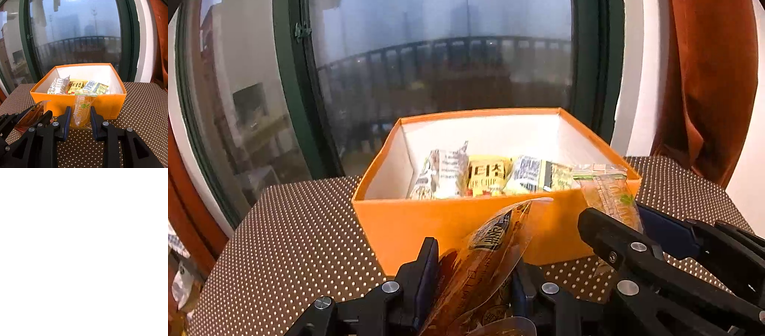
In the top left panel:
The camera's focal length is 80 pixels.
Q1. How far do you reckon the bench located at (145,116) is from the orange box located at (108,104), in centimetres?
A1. 20 cm

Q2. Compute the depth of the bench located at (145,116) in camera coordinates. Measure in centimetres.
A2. 23 cm

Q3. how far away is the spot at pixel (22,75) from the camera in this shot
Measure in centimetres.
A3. 79 cm

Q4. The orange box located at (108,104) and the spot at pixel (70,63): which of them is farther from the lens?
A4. the spot at pixel (70,63)

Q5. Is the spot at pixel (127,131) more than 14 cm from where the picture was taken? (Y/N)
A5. N

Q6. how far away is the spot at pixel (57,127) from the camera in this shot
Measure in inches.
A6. 3 in

